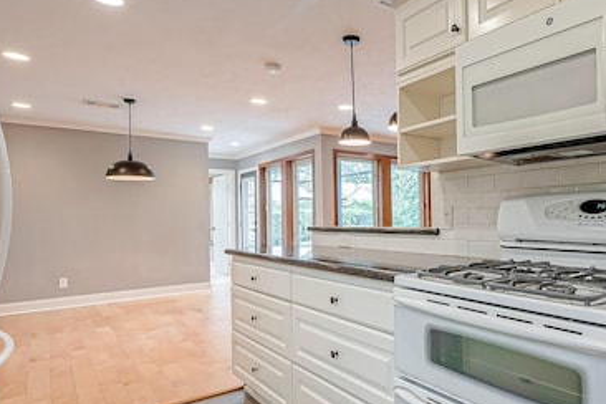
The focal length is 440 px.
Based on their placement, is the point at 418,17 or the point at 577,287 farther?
the point at 418,17

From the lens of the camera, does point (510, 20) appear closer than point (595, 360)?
No

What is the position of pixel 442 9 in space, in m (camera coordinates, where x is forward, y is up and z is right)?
(1.76, 0.82, 0.60)

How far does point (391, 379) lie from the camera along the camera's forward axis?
5.24 ft

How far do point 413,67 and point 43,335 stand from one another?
4726 millimetres

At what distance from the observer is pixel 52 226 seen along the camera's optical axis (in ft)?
21.1

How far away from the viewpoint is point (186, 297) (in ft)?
22.2

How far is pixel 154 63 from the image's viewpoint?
3.81m

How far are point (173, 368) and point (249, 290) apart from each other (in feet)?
4.41

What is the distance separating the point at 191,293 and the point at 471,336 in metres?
6.22

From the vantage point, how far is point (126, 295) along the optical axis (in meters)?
6.77

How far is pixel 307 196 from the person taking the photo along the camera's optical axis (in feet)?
23.5

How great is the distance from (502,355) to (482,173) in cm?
108

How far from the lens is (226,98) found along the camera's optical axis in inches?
192

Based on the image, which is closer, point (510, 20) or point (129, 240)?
point (510, 20)

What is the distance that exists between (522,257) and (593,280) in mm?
528

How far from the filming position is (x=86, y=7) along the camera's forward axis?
282 centimetres

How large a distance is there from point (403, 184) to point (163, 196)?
370 cm

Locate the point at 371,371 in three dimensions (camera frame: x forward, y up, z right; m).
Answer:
(1.69, -0.64, 0.28)

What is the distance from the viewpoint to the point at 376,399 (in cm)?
167

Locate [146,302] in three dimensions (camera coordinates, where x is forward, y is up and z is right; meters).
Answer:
(6.57, -1.35, -2.04)

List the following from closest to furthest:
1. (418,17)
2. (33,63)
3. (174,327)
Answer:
(418,17) < (33,63) < (174,327)

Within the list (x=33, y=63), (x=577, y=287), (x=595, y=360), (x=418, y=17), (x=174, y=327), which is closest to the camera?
(x=595, y=360)
